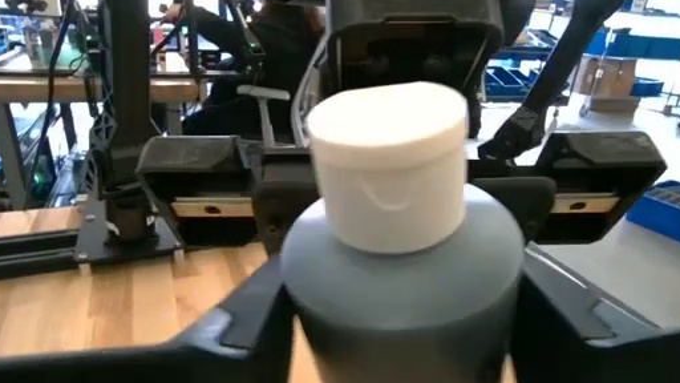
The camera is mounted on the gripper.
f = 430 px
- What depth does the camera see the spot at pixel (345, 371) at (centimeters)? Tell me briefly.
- The spot at pixel (345, 371) sits 8.1 centimeters from the camera.
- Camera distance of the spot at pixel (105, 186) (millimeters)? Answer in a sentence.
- From where the picture was taken, the spot at pixel (105, 186) is about 500 millimeters away.
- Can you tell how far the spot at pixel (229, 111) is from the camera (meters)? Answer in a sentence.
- From the lens, the spot at pixel (229, 111) is about 2.142 meters away.
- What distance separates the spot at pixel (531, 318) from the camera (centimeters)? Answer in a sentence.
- Looking through the camera, the spot at pixel (531, 318) is about 7.7 centimeters away.
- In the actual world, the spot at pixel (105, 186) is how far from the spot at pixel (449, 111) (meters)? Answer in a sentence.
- Taking depth into account, the spot at pixel (105, 186) and the spot at pixel (449, 111) are 0.519 meters apart.
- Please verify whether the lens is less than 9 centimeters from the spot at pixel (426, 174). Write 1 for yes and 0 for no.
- 1
